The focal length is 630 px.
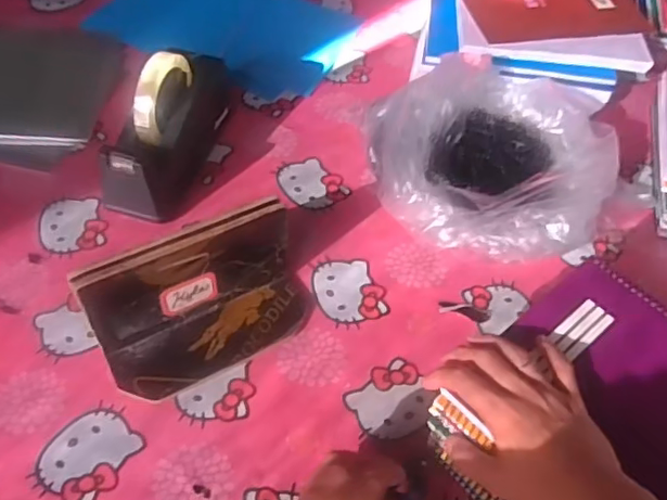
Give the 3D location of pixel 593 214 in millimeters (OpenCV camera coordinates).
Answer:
(290, -40, 700)

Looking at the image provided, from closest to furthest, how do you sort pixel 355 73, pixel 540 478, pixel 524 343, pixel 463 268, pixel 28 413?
pixel 540 478 → pixel 524 343 → pixel 28 413 → pixel 463 268 → pixel 355 73

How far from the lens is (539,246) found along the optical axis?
675mm

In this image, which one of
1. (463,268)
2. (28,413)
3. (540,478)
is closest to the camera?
(540,478)

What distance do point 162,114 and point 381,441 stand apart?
422 mm

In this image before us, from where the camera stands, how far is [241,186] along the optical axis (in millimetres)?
761

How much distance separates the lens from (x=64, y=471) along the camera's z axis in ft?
1.786

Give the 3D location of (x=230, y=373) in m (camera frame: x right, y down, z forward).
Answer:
(-0.099, 0.119, 0.603)

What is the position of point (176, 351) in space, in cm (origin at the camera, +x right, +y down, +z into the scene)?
(-15.2, 9.8, 60.5)

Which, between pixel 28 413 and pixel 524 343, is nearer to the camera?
pixel 524 343

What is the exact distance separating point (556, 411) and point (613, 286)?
166 millimetres

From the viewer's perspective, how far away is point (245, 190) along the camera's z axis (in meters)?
0.756

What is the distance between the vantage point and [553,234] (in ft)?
2.174

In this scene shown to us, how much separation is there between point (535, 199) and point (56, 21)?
761 millimetres

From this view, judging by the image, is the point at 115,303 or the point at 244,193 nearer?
the point at 115,303

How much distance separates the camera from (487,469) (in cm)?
43.7

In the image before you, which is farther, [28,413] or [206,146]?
[206,146]

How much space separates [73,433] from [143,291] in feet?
0.469

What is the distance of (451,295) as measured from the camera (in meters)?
0.675

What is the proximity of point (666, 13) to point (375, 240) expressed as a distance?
0.677 m

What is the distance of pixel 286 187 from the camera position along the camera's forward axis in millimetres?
766

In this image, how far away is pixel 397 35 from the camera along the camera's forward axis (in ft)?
3.214

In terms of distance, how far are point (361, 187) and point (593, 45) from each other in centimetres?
38.5
